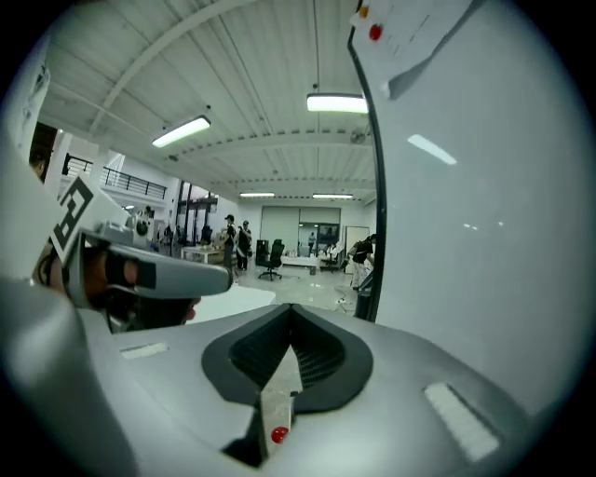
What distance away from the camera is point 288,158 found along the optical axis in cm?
269.3

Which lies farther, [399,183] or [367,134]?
[367,134]

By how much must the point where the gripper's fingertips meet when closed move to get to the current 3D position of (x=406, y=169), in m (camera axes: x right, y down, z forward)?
(0.119, -0.120, 0.005)

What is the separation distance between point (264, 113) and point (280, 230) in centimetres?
318.1

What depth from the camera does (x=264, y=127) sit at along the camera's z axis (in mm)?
1801

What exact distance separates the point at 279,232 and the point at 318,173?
81.63 inches

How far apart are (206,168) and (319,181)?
2983mm

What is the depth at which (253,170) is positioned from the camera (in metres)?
3.182

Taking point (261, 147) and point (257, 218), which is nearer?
point (261, 147)

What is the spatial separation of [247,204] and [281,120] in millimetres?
2931

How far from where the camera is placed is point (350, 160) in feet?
8.420

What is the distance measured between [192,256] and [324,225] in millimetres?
4305

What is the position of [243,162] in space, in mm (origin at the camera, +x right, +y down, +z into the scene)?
(-1154, -1628, 2824)

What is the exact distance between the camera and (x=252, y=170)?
127.32 inches

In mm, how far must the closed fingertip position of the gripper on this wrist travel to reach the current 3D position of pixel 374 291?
126

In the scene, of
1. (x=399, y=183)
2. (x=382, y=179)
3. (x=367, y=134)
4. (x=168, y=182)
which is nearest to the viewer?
(x=399, y=183)

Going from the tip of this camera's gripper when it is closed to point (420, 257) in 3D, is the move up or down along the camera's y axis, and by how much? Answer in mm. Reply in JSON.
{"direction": "up", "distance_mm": 34}

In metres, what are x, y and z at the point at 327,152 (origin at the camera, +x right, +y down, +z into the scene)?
(0.599, -1.561, 2.377)

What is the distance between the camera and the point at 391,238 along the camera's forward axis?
14.1cm

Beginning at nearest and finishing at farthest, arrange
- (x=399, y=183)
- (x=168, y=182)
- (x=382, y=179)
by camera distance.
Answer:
(x=399, y=183)
(x=382, y=179)
(x=168, y=182)

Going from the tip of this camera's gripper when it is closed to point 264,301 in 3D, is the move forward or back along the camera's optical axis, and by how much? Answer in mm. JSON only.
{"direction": "forward", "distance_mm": 1282}

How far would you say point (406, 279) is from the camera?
0.111 metres

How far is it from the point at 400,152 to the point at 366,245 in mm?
3135

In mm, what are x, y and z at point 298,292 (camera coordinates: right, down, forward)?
(69, 1264, 3010)

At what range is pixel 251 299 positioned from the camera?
4.593 ft

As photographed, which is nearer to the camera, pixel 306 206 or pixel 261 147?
pixel 261 147

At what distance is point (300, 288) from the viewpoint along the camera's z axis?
127.12 inches
